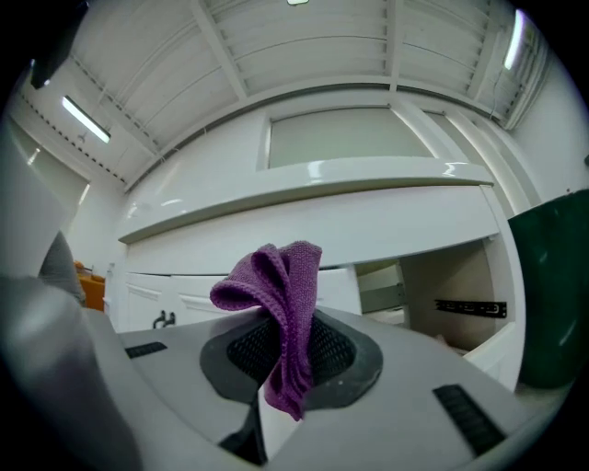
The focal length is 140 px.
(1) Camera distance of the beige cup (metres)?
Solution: no beige cup visible
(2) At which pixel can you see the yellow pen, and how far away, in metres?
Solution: yellow pen not found
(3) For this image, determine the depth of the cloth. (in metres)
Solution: roughly 0.077 meters
